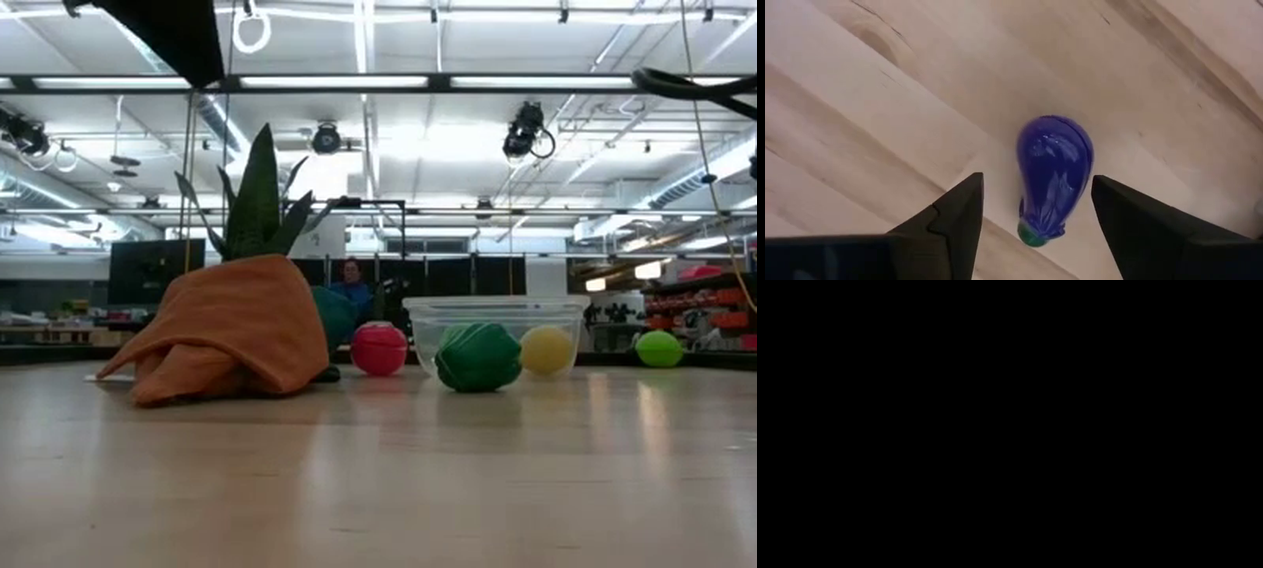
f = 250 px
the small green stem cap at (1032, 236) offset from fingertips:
left 0.001 m / down 0.035 m / forward 0.010 m
